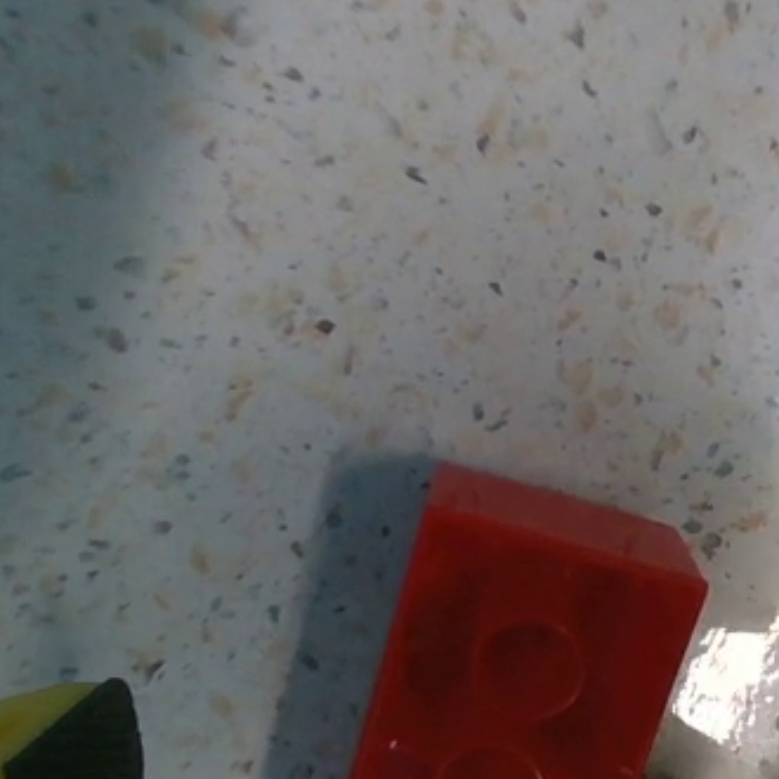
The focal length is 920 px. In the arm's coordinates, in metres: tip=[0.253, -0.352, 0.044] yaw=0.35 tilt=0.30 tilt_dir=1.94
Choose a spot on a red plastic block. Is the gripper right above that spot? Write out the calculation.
Red plastic block: at (548, 605)
Going straight down, the gripper lands at: (476, 687)
Offset right in the image ≈ 0.008 m
Offset up in the image ≈ 0.011 m
Image right, in the arm's axes = (cos(yaw), sin(yaw)) = (cos(0.35), sin(0.35)) = (0.939, 0.343)
Image up, in the arm's axes = (-sin(yaw), cos(yaw)) = (-0.343, 0.939)
Move = offset right · image right + offset up · image up = 0.008 · (0.939, 0.343) + 0.011 · (-0.343, 0.939) = (0.004, 0.013) m
Goal = tip + move = (0.253, -0.352) + (0.004, 0.013) = (0.257, -0.339) m
Distance to move = √(0.004² + 0.013²) = 0.014 m
Lined up (within 0.02 m)? 0.014 < 0.02, so yes
